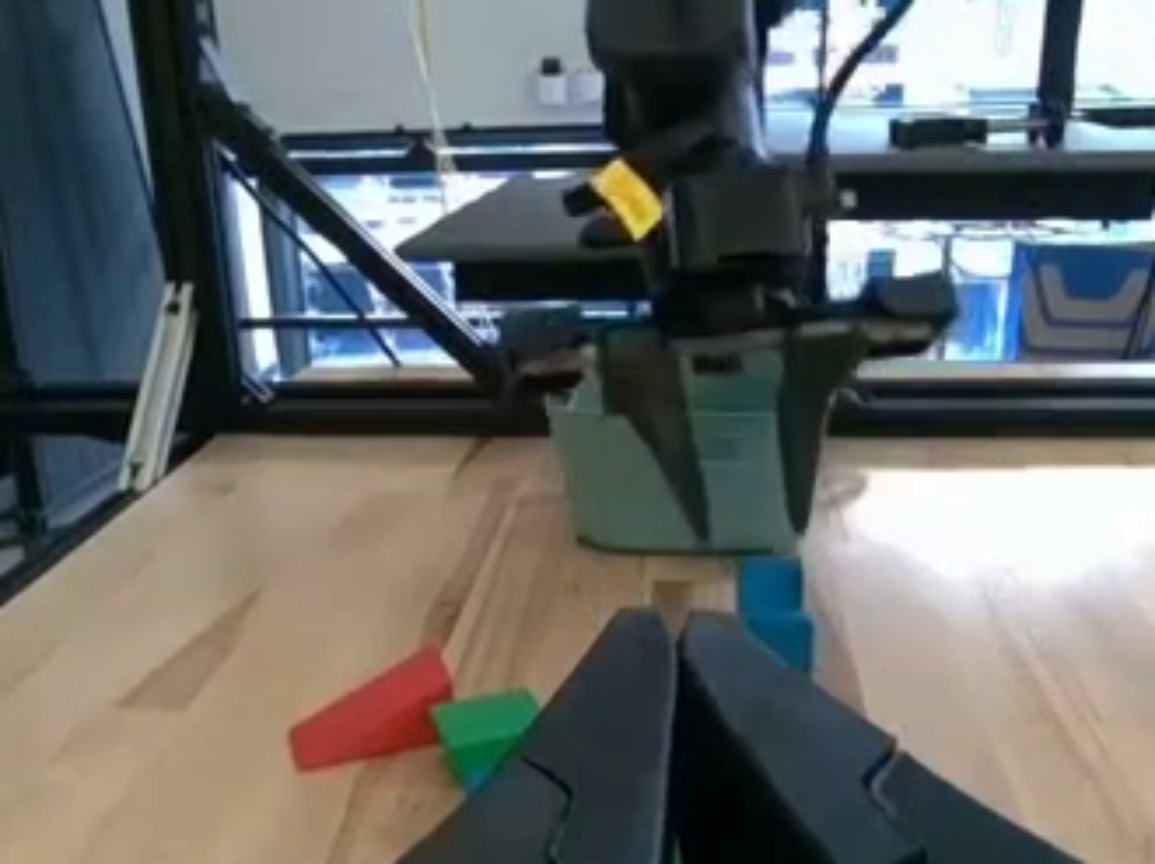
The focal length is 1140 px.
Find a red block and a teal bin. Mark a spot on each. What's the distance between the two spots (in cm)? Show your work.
Red block: at (376, 722), depth ≈ 42.7 cm
Teal bin: at (624, 505), depth ≈ 58.0 cm
Difference in the image plane ≈ 12.5 cm
Depth difference = 58.0 - 42.7 = 15.3 cm
Distance = √(difference in the image plane² + depth difference²) = √(12.5² + 15.3²) = 19.8 cm
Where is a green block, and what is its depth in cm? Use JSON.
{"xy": [484, 722], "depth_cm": 40.9}
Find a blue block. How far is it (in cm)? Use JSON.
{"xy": [771, 578], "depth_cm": 49.4}
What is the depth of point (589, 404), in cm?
56.8
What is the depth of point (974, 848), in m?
0.062
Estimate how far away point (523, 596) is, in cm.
55.3
